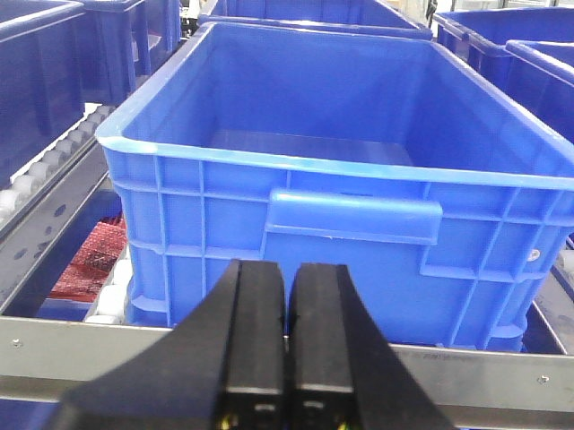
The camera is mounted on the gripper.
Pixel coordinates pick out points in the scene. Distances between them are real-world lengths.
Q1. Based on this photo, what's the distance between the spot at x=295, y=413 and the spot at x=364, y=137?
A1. 25.4 inches.

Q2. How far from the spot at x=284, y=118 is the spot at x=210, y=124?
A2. 4.9 inches.

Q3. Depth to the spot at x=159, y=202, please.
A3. 11.8 inches.

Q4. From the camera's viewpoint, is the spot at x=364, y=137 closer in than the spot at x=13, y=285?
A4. No.

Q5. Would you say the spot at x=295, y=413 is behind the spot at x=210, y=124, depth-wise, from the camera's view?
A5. No.

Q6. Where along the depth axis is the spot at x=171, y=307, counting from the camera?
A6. 13.8 inches.

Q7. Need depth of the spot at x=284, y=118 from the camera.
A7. 27.0 inches.

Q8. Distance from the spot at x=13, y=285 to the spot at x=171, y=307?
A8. 5.9 inches.

